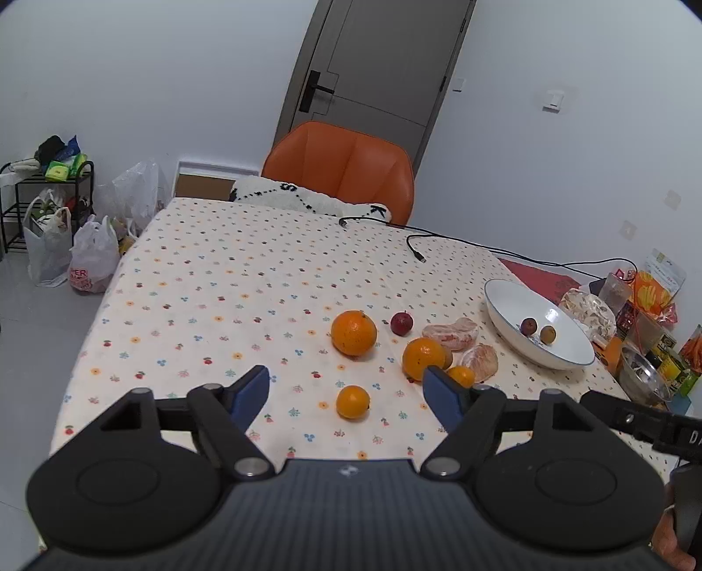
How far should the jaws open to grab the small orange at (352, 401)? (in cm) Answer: 2.5 cm
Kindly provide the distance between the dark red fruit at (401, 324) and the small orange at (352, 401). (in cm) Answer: 13.5 cm
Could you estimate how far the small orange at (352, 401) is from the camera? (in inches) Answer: 9.1 in
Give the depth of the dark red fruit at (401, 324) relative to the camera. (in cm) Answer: 34.6 cm
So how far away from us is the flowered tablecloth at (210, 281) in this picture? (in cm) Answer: 32.9 cm
